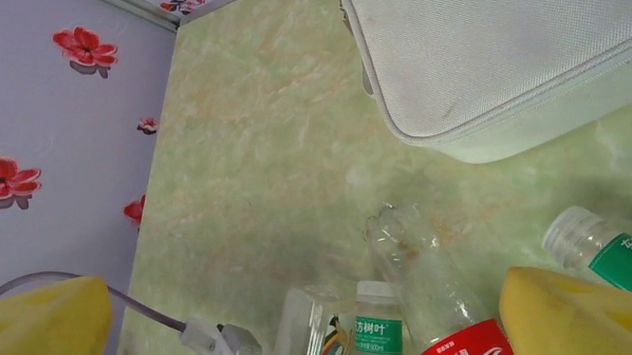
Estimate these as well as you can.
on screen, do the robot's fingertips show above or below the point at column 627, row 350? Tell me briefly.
In the 2D image, the robot's fingertips are above the point at column 627, row 350.
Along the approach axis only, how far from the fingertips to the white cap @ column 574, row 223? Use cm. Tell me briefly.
About 14.7 centimeters.
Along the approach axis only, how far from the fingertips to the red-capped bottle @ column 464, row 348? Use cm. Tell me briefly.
About 12.3 centimeters.
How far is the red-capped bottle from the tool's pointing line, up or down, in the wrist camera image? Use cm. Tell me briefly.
18.0 centimeters down in the tool frame.
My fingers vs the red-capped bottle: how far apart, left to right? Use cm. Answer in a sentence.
I'd say 11.3 centimeters right.
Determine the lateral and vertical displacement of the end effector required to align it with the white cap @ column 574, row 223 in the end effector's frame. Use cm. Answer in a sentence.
Shift 17.9 centimeters right and 9.4 centimeters down.
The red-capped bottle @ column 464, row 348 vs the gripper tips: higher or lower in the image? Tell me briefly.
In the image, the red-capped bottle @ column 464, row 348 appears lower than the gripper tips.
